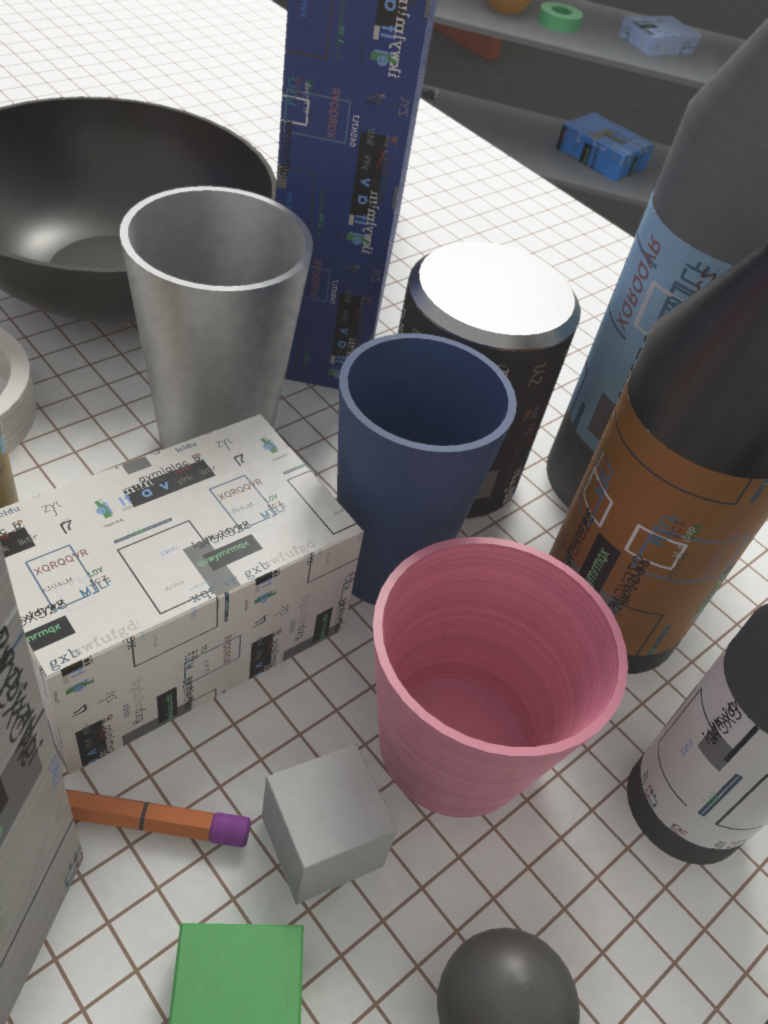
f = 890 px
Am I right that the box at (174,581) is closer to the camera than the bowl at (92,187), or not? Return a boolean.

True

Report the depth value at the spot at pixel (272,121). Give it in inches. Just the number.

26.7

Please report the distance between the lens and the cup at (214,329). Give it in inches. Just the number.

13.7

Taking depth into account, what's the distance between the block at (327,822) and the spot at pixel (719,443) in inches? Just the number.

6.9

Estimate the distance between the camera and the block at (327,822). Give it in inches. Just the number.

11.3

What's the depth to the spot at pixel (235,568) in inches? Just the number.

12.1

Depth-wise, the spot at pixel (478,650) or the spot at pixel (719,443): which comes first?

spot at pixel (719,443)

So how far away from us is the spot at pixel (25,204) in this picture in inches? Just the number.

20.5

